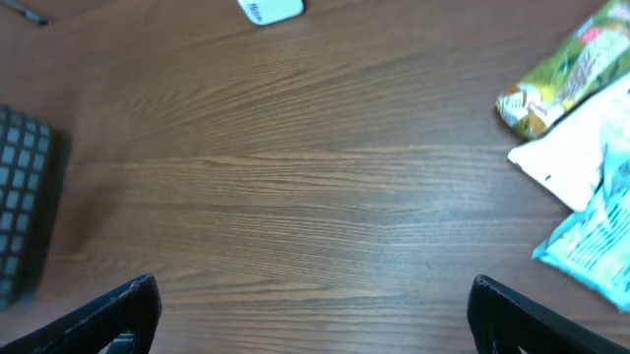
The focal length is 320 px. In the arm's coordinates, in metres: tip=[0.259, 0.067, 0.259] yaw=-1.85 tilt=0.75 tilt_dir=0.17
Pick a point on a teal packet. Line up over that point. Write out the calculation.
Teal packet: pixel (585, 249)
Going straight down, the gripper lands at: (408, 264)
Offset right in the image ≈ 0.142 m
Offset up in the image ≈ 0.015 m
Image right, in the arm's axes = (cos(yaw), sin(yaw)) = (cos(-1.85), sin(-1.85)) = (-0.276, -0.961)
Image up, in the arm's axes = (-sin(yaw), cos(yaw)) = (0.961, -0.276)
Move = offset right × image right + offset up × image up = 0.142 × (-0.276, -0.961) + 0.015 × (0.961, -0.276) = (-0.025, -0.141) m
Goal = tip + move = (0.259, 0.067) + (-0.025, -0.141) = (0.234, -0.074) m
Length of the move = √((-0.025)² + (-0.141)²) = 0.143 m
Already lined up (within 0.02 m)? 0.143 ≥ 0.02, so no
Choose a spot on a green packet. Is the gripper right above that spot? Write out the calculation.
Green packet: pixel (589, 60)
Going straight down, the gripper lands at: (408, 264)
Offset right in the image ≈ 0.165 m
Offset up in the image ≈ 0.174 m
Image right, in the arm's axes = (cos(yaw), sin(yaw)) = (cos(-1.85), sin(-1.85)) = (-0.276, -0.961)
Image up, in the arm's axes = (-sin(yaw), cos(yaw)) = (0.961, -0.276)
Move = offset right × image right + offset up × image up = 0.165 × (-0.276, -0.961) + 0.174 × (0.961, -0.276) = (0.122, -0.207) m
Goal = tip + move = (0.259, 0.067) + (0.122, -0.207) = (0.381, -0.140) m
Length of the move = √(0.122² + (-0.207)²) = 0.240 m
Lined up (within 0.02 m)? 0.240 ≥ 0.02, so no
